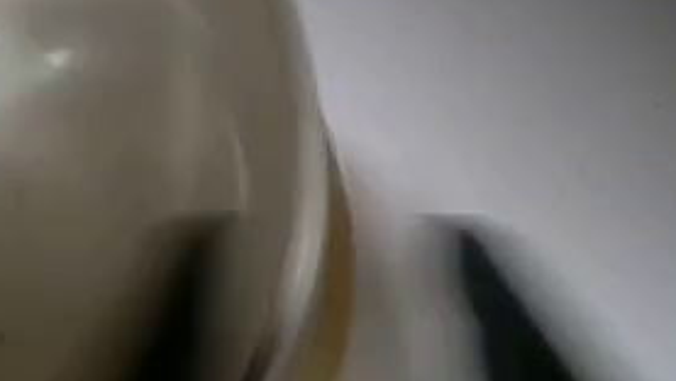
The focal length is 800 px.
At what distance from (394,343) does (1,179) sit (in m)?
0.097

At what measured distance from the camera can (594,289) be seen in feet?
0.604

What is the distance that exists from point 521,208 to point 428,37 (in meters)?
0.051

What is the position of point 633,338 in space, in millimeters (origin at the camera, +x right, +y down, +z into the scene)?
(65, 33, 180)

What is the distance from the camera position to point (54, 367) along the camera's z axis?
0.499 feet

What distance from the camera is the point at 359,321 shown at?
195 mm

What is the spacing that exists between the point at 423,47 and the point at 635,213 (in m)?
0.066

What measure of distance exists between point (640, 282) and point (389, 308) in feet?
0.186

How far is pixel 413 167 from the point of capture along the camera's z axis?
20.2 centimetres

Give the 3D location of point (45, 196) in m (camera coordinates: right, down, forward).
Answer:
(-0.057, 0.001, 0.155)

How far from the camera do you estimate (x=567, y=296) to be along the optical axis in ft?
0.610

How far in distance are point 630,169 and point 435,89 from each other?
0.050m

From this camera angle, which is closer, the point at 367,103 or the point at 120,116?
the point at 120,116

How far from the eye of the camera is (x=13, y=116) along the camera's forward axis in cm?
15.6

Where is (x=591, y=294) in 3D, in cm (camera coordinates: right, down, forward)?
(5.7, 2.4, 18.4)

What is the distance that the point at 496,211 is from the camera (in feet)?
0.638

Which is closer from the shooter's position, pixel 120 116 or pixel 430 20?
pixel 120 116

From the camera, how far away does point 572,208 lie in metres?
0.190

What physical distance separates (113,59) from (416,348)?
96 mm

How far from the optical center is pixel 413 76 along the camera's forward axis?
0.208m
